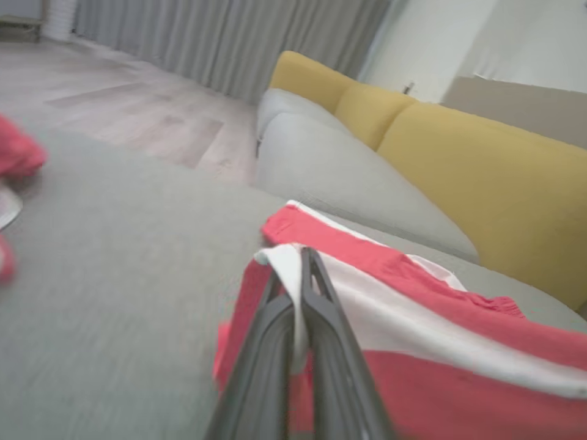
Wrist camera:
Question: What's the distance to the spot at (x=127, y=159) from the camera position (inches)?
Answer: 14.4 inches

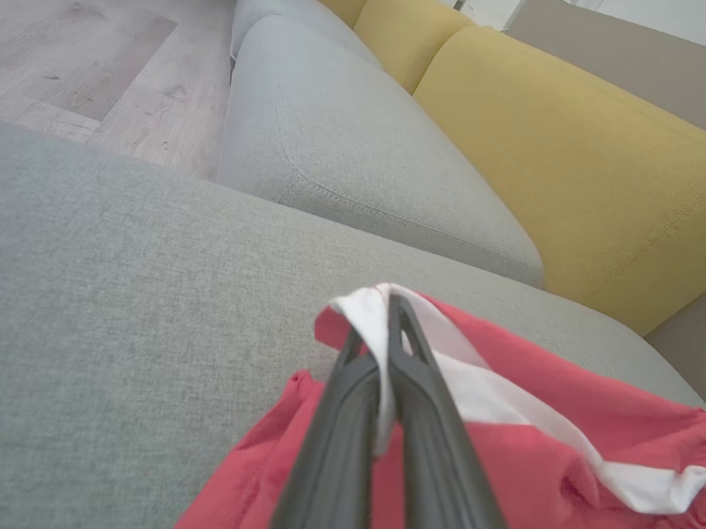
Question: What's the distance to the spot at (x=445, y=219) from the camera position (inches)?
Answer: 22.5 inches

